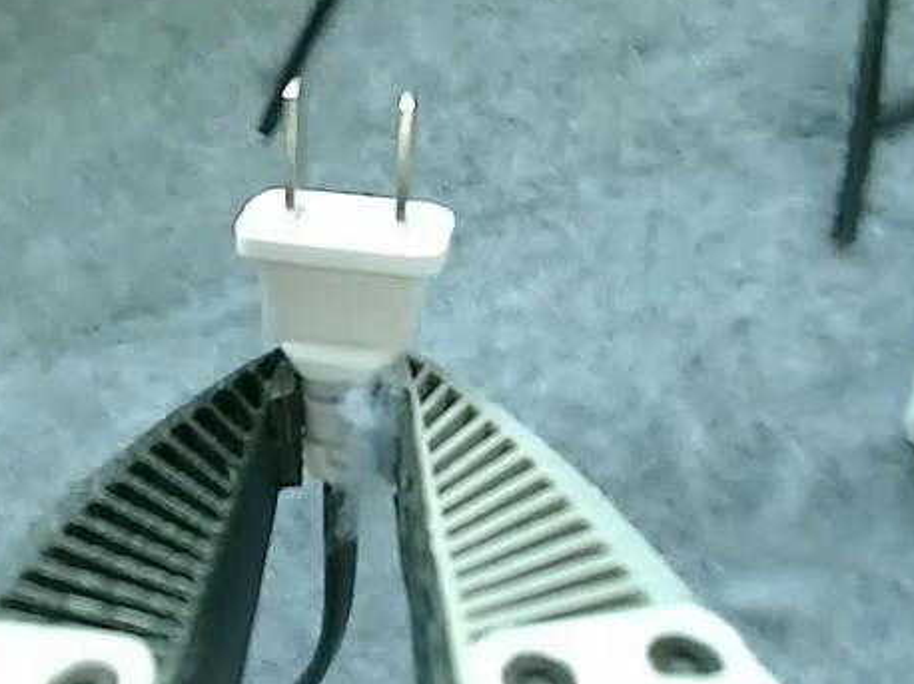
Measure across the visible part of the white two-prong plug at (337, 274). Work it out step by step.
Physical size ~ 2.5 cm
Edges: (236, 238), (422, 306)
Size in pixels = sqrt((422 - 236)**2 + (306 - 238)**2) = 198 px
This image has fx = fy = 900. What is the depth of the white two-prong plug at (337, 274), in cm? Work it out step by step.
Depth = focal length * physical size / size in pixels = 900 * 2.5 / 198 = 11.4 cm
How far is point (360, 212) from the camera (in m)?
0.113
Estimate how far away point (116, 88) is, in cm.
26.3
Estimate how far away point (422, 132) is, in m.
0.217
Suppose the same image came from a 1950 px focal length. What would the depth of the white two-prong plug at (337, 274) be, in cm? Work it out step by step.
Depth = focal length * physical size / size in pixels = 1950 * 2.5 / 198 = 24.6 cm
